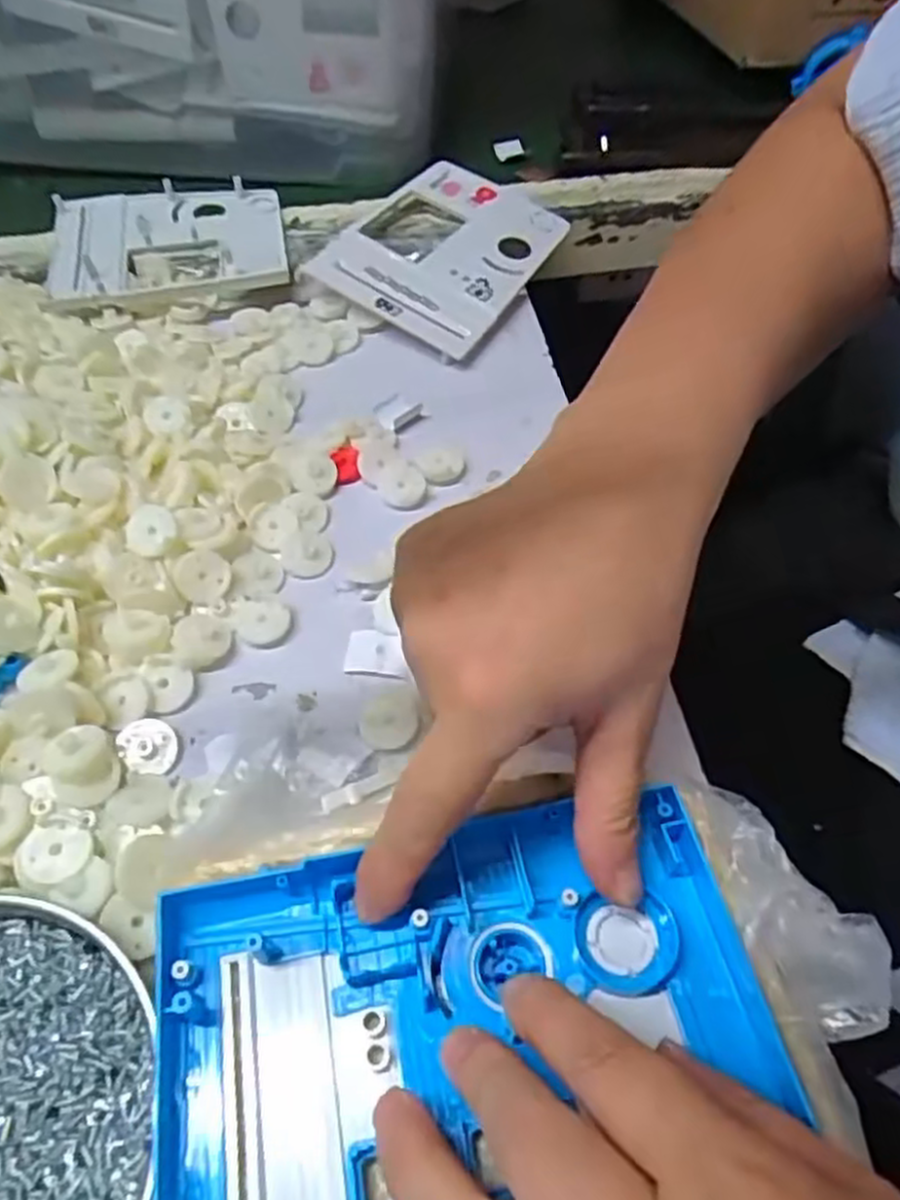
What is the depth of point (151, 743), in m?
0.29
